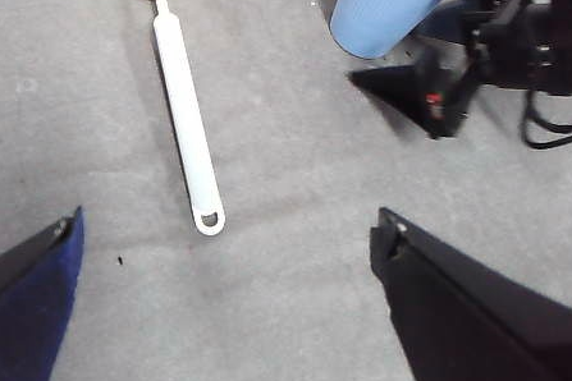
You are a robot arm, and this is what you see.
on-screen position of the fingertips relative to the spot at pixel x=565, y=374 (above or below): Above.
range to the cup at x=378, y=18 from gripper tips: 13.5 inches.
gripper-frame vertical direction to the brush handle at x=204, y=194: Down.
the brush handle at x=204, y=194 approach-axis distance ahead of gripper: 8.5 inches.
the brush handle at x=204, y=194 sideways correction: Left by 0.6 inches.
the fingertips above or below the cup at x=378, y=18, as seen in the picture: Below.
